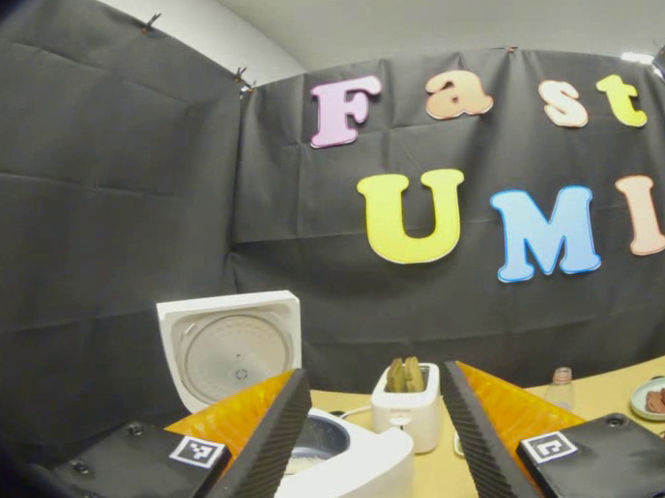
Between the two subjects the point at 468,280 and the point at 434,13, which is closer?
the point at 468,280

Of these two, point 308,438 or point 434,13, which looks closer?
point 308,438

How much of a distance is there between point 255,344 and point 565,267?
0.866 m

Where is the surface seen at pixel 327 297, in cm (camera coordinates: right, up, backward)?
(-2.1, -19.0, -104.9)

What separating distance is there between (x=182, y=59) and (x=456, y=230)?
1.362 metres

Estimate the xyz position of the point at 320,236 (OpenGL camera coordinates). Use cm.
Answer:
(-4.3, 4.8, -108.4)

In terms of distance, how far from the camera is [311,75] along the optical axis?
1.222 meters

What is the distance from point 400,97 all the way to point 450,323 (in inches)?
37.01

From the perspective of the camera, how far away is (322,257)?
42.17 inches

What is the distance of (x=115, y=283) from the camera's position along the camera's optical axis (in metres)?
0.755

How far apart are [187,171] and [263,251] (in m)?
0.460

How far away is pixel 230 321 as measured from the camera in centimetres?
48.5

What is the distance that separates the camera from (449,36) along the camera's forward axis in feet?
6.271

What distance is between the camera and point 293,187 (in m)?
1.159

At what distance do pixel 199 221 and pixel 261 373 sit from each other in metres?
0.768

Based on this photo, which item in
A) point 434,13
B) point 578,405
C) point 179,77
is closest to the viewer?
point 578,405

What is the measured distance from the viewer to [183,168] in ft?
3.389

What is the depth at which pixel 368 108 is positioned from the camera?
1078 mm

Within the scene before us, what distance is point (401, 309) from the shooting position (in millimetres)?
942

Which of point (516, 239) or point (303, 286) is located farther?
point (303, 286)

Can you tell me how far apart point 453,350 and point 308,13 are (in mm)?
2983

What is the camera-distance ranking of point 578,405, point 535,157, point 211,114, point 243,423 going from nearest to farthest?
point 243,423 < point 578,405 < point 535,157 < point 211,114

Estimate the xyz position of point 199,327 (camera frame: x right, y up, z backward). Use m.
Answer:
(-0.215, -0.142, -0.448)
